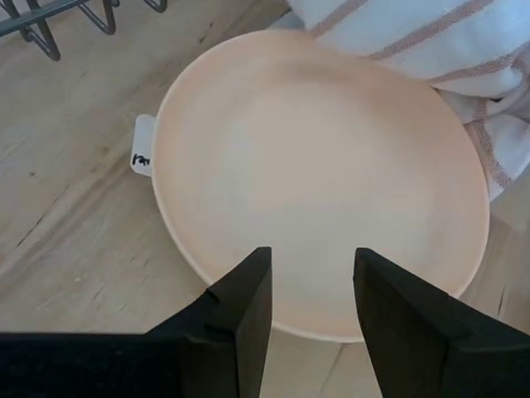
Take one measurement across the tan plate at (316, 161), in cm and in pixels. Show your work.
True span ≈ 19.2 cm
Edge pixels: (157, 123), (479, 261)
Span in the image = √((479 − 157)² + (261 − 123)²) = 350 px
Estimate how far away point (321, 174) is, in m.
0.225
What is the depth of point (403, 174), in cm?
23.3
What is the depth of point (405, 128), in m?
0.238
